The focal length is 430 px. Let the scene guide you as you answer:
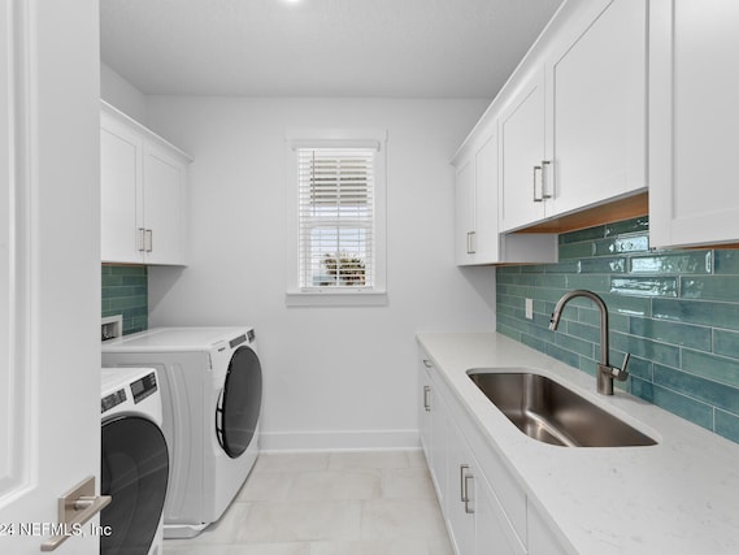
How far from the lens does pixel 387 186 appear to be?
3017 millimetres

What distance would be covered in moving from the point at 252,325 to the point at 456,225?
1.60m

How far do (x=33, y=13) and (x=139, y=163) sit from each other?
194 centimetres

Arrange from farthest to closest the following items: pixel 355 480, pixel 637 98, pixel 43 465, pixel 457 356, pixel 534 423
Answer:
pixel 355 480 → pixel 457 356 → pixel 534 423 → pixel 637 98 → pixel 43 465

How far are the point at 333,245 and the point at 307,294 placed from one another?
395 mm

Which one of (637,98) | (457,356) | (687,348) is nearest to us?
(637,98)

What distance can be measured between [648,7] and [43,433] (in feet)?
4.71

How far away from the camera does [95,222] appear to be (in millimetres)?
773

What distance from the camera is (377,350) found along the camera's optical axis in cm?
305

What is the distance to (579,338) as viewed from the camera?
1.88 m

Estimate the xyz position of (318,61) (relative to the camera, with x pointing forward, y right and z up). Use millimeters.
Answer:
(2488, -292, 1254)

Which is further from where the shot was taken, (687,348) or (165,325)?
(165,325)

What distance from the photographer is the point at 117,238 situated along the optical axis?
86.1 inches

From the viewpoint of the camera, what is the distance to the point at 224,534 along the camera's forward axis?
2118 millimetres

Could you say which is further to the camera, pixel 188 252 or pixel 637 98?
pixel 188 252

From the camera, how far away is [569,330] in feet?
6.50

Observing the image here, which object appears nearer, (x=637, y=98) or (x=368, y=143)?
(x=637, y=98)

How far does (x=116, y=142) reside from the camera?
2.16 m

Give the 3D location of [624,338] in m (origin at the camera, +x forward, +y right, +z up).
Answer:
(1.56, 0.95, -0.23)

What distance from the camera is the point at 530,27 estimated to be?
2.14 meters

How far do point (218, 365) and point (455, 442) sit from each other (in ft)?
4.14

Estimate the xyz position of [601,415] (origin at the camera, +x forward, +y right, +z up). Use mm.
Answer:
(1415, 786, -464)

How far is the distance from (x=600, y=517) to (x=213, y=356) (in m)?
1.88
